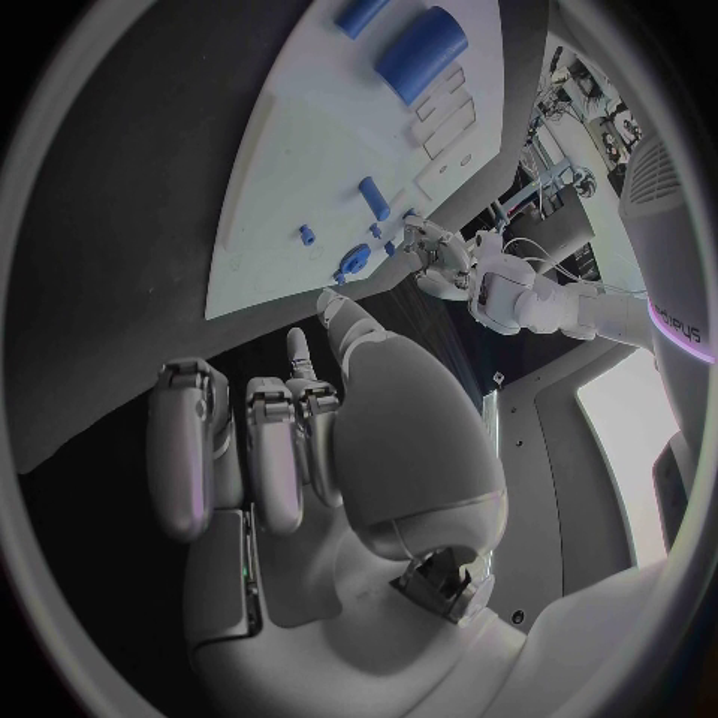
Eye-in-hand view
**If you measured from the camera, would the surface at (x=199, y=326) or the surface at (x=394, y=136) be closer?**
The surface at (x=394, y=136)

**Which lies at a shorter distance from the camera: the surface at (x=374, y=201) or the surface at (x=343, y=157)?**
The surface at (x=343, y=157)

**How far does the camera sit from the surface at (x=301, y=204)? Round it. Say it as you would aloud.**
Six inches

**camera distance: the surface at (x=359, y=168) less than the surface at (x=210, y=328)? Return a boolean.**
True

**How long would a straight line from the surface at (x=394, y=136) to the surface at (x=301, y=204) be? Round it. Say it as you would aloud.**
Four inches

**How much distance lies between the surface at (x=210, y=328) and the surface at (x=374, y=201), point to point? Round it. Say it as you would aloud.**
Ten inches

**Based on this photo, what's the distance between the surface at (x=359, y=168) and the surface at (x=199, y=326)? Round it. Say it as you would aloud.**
Ten inches

